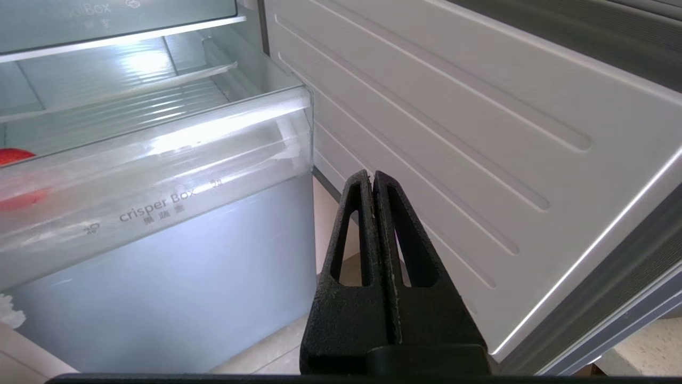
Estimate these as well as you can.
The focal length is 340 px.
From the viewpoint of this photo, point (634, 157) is 183 millimeters away.
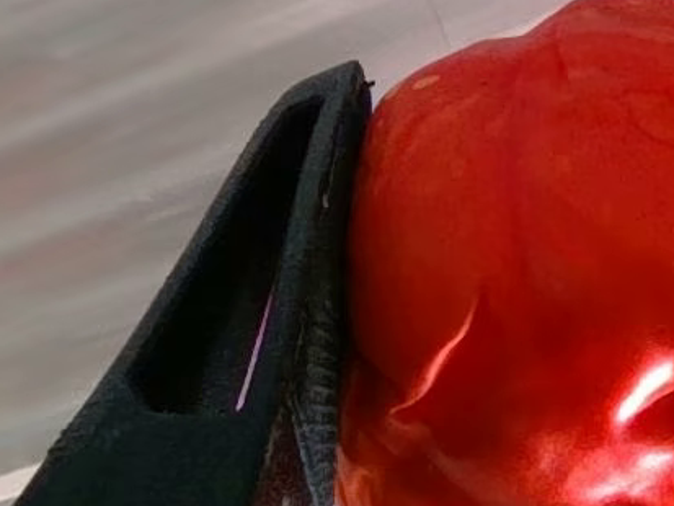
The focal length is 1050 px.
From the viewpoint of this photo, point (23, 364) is 318 millimeters away.
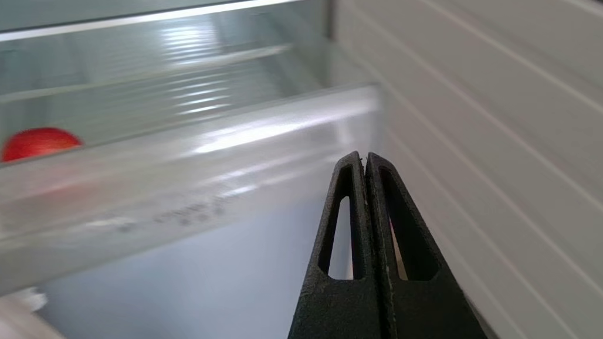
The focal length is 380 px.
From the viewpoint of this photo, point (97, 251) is 453 millimeters away.
